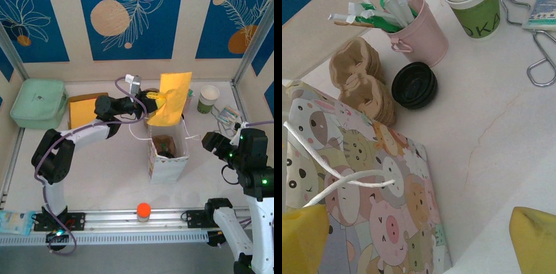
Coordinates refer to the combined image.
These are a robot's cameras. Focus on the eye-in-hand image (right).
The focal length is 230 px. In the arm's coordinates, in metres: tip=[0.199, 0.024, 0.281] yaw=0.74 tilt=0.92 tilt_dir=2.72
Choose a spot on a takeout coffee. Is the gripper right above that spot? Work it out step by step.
Takeout coffee: pixel (476, 19)
Spot straight below the gripper: (506, 219)
Gap right in the picture ≈ 0.001 m
Gap up in the picture ≈ 0.315 m
Picture right, in the arm's axes = (cos(yaw), sin(yaw)) = (cos(0.74), sin(0.74)) = (0.738, 0.674)
Picture up, in the arm's axes = (-sin(yaw), cos(yaw)) = (-0.674, 0.738)
Move = gap right × picture right + gap up × picture up = 0.001 × (0.738, 0.674) + 0.315 × (-0.674, 0.738) = (-0.212, 0.233) m
Goal = tip + move = (0.199, 0.024) + (-0.212, 0.233) = (-0.013, 0.257) m
Distance to move = √((-0.212)² + 0.233²) = 0.315 m
Lined up (within 0.02 m)? 0.315 ≥ 0.02, so no
